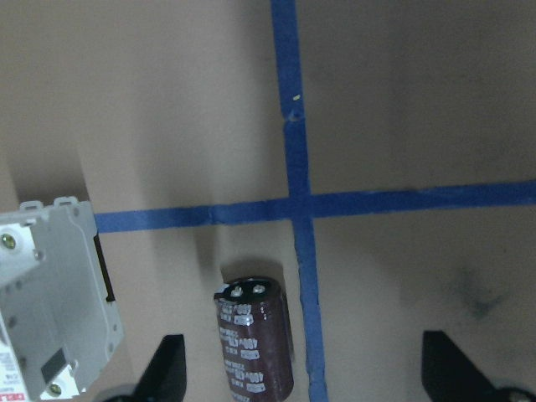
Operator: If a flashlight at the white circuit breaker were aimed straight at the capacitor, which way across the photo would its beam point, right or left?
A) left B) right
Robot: B
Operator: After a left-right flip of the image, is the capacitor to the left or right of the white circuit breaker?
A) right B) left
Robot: B
